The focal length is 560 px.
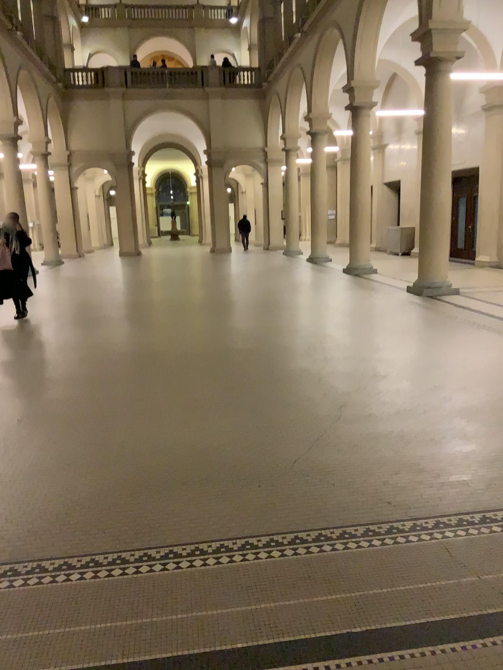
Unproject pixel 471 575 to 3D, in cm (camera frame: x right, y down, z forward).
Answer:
(96, 108, 241)

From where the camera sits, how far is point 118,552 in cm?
267

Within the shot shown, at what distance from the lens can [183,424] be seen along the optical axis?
14.0 feet

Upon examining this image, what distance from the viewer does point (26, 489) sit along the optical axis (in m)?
3.32

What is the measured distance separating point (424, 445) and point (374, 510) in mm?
949

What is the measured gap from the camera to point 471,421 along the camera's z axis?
4.11 m

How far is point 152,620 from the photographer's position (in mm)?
2219

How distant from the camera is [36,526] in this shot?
2.91m

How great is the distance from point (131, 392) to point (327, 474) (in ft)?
7.28

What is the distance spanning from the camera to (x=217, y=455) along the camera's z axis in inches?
147

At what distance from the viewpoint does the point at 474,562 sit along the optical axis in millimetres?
2494

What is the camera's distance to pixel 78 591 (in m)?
2.40

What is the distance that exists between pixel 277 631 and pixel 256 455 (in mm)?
1614

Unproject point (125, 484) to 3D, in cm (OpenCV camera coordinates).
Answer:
(-75, 94, 335)

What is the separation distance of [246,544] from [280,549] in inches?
6.7

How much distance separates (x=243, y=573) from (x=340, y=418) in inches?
77.7

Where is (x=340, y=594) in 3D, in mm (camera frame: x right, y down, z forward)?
(378, 1119, 2334)
